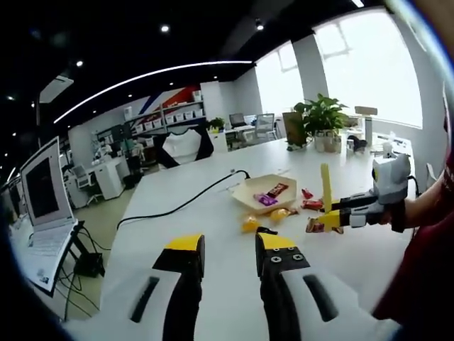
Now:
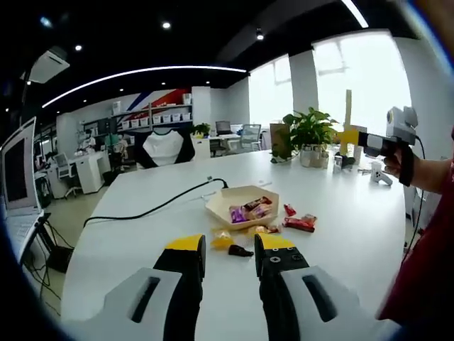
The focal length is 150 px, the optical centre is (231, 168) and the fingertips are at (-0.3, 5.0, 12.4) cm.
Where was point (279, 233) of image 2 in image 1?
[298, 214]
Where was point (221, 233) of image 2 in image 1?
[249, 218]
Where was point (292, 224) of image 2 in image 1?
[310, 206]
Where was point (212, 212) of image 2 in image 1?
[238, 200]
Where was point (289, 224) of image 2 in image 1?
[307, 205]
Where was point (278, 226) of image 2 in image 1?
[297, 209]
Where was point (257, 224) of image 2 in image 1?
[278, 208]
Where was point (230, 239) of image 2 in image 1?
[256, 222]
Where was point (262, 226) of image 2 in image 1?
[283, 209]
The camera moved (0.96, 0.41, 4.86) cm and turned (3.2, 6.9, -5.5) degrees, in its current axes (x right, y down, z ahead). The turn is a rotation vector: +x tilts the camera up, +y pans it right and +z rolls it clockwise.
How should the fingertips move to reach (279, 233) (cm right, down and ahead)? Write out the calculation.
In image 1: (298, 214)
Lens distortion: small
With the camera's turn undone = (298, 214) rotated by (-3.2, -6.9, 5.5) degrees = (274, 226)
Shift in y = 226 - 233 = -7 px, too small to triangulate
Depth by eye ≈ 31.5 cm
Right of the camera ≈ 11.2 cm
Down from the camera ≈ 15.2 cm
From the fingertips = (right, down, depth) - fingertips = (11.2, 15.2, 31.5) - (-0.3, 5.0, 12.4) = (11.5, 10.2, 19.1) cm
Between the fingers? no
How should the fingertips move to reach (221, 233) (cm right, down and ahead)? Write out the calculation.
In image 1: (249, 218)
Lens distortion: small
With the camera's turn undone = (249, 218) rotated by (-3.2, -6.9, 5.5) degrees = (226, 228)
Shift in x = 226 - 221 = 5 px, too small to triangulate
Depth by eye ≈ 29.9 cm
Right of the camera ≈ -2.1 cm
Down from the camera ≈ 13.9 cm
From the fingertips = (right, down, depth) - fingertips = (-2.1, 13.9, 29.9) - (-0.3, 5.0, 12.4) = (-1.8, 8.9, 17.5) cm
Between the fingers? no
